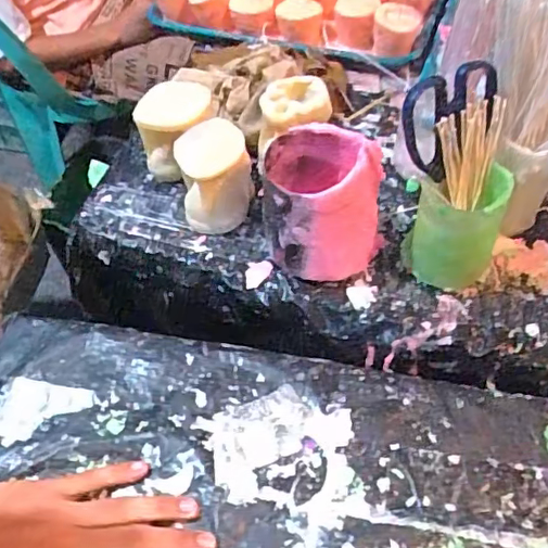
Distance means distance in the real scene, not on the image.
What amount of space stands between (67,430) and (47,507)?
0.060 metres

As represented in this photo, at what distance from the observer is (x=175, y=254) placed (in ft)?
1.849

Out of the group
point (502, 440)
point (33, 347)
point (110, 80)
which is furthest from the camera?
point (110, 80)

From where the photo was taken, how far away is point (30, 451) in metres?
0.458

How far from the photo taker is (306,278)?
0.534 meters

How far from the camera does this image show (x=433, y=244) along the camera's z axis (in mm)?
480

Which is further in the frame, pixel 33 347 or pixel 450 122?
pixel 33 347

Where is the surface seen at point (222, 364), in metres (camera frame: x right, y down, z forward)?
(-0.041, 0.073, 0.496)

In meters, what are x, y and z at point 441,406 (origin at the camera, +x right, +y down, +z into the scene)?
(0.129, 0.102, 0.471)

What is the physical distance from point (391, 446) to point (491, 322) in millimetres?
142

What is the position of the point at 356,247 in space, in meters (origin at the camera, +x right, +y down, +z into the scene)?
(0.071, -0.022, 0.523)

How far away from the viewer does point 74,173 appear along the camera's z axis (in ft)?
3.532

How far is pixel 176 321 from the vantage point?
0.594m

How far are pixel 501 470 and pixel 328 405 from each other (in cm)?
13.3

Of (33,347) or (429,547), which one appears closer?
(429,547)

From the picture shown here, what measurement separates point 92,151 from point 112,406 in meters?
0.780

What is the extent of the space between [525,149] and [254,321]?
0.273 meters

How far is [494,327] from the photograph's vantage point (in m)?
0.509

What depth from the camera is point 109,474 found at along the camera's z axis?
440 millimetres

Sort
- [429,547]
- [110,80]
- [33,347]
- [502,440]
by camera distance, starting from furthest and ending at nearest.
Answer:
1. [110,80]
2. [33,347]
3. [502,440]
4. [429,547]

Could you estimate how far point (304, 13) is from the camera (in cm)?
71.5

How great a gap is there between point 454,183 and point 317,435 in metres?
0.221

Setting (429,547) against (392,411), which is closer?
(429,547)
